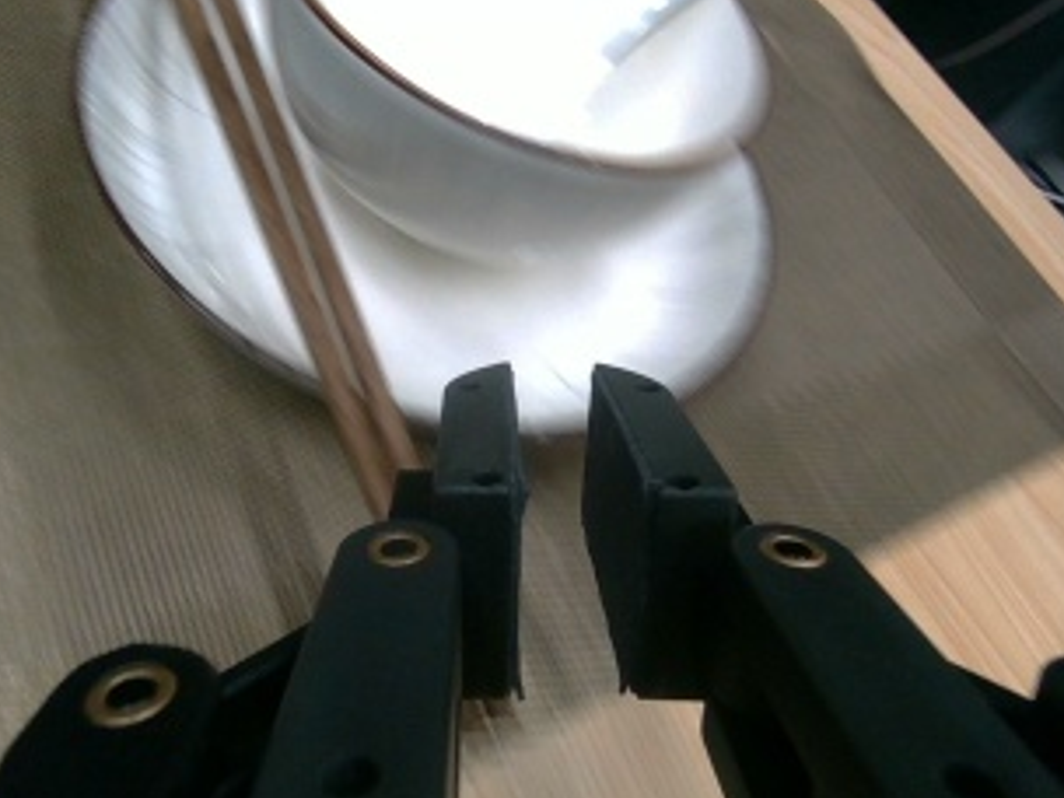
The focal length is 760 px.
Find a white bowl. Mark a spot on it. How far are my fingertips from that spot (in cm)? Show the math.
Where the fingertips would meet: pixel (534, 442), depth ≈ 11.2 cm
White bowl: pixel (516, 145), depth ≈ 13.5 cm
Forward = object depth − fingertip depth = 13.5 − 11.2 = 2.3 cm
Right of the fingertips ≈ -0.1 cm
Down from the fingertips ≈ -5.1 cm
Distance = √(forward² + right² + down²) = √(2.3² + (-0.1)² + (-5.1)²) = 5.6 cm
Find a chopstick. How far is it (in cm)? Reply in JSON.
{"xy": [355, 386], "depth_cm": 15.9}
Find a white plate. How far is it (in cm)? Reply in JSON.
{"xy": [642, 306], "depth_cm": 21.3}
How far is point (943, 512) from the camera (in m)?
0.227
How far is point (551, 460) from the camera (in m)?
0.193
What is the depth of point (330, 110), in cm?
15.0
